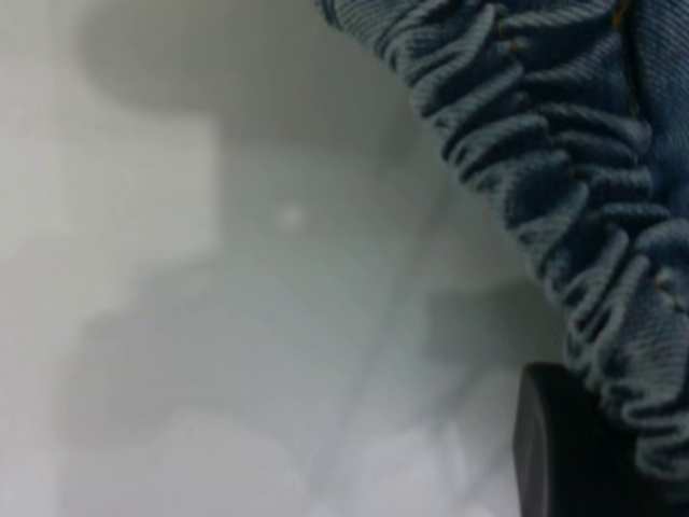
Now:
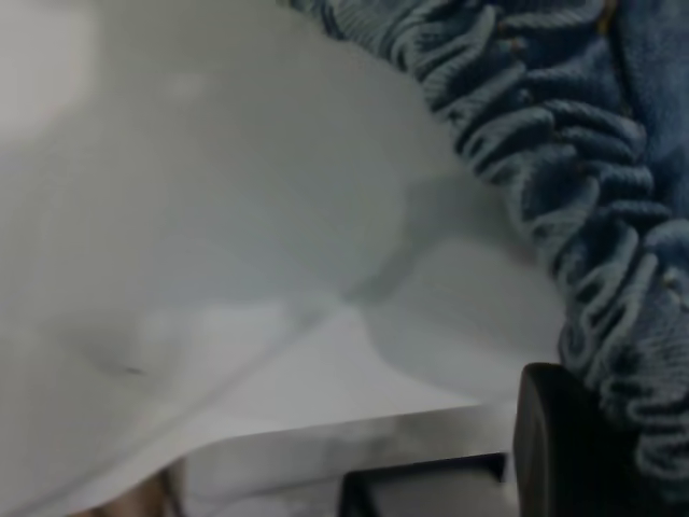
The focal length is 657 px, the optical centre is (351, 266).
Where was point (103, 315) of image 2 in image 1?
out of view
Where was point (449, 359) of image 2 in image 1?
out of view
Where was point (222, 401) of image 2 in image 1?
out of view
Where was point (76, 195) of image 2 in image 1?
out of view
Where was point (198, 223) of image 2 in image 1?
out of view
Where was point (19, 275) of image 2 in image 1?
out of view
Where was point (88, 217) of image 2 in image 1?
out of view
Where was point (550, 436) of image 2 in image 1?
on the gripper
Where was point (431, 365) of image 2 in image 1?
out of view
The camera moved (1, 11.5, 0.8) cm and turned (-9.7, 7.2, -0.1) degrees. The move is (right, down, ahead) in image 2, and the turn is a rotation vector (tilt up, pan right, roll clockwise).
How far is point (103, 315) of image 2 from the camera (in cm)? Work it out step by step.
Same point in image 1: out of view, so can't triangulate
Estimated depth ≈ 22.3 cm
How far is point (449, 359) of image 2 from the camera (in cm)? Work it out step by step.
Same point in image 1: out of view, so can't triangulate
Estimated depth ≈ 27.5 cm
